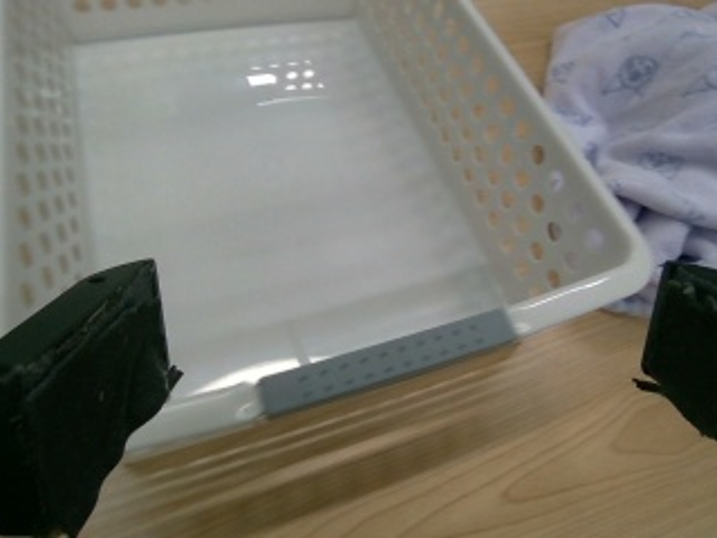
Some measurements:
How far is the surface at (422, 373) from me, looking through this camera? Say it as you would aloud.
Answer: fourteen centimetres
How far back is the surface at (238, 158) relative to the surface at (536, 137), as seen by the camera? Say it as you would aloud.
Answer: six centimetres
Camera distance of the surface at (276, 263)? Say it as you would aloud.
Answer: twenty-four centimetres
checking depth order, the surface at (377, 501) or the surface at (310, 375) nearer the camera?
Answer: the surface at (310, 375)
